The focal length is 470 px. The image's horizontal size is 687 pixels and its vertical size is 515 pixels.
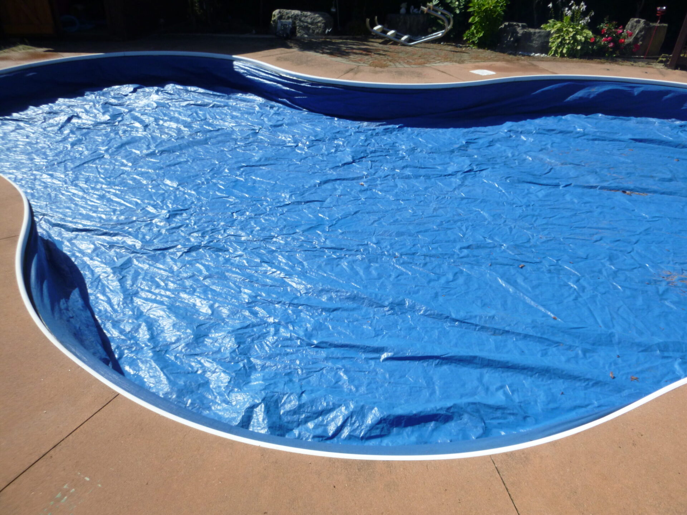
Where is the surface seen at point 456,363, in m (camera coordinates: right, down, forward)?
(0.69, 0.65, 2.88)

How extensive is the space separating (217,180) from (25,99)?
3893 millimetres

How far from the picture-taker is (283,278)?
3586mm

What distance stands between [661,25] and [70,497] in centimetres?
1088

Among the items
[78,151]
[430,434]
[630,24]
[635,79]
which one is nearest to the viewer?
[430,434]

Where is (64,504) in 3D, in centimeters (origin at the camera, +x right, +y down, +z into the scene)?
(-100, 89, 170)

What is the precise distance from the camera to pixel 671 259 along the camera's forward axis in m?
3.91

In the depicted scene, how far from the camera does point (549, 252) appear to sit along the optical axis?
3969mm

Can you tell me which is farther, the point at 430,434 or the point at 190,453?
the point at 430,434

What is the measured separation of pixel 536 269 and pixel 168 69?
649 centimetres

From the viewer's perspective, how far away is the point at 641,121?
20.9 feet

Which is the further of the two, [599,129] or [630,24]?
[630,24]

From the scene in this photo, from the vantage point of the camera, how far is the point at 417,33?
32.8 feet

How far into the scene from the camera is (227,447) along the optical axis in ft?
6.49

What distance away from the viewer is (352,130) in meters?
6.14

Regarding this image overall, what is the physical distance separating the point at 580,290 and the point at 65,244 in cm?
407

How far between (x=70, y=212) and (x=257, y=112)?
3002mm

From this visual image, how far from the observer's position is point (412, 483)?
186 cm

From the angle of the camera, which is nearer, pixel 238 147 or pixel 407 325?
pixel 407 325

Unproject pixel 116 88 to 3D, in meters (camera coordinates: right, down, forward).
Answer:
(-3.40, -2.54, 7.07)

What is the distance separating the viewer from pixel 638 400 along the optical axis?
2654 mm

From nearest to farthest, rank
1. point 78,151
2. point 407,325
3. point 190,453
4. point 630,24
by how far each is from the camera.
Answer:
point 190,453
point 407,325
point 78,151
point 630,24

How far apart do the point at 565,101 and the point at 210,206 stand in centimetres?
523
